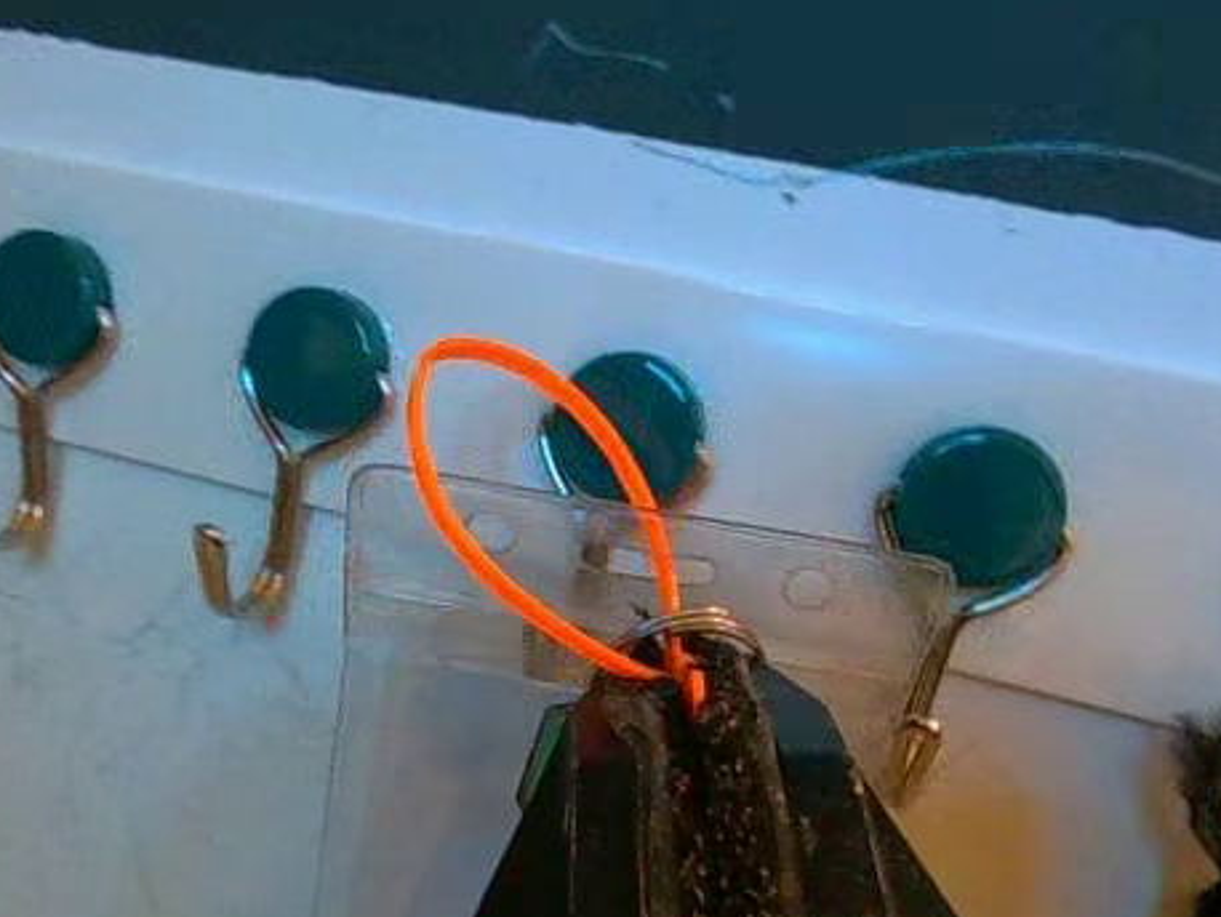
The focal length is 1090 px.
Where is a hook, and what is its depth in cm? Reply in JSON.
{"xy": [313, 366], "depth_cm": 16.8}
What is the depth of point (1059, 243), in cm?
14.4
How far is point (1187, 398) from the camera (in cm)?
13.9
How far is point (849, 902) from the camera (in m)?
0.07
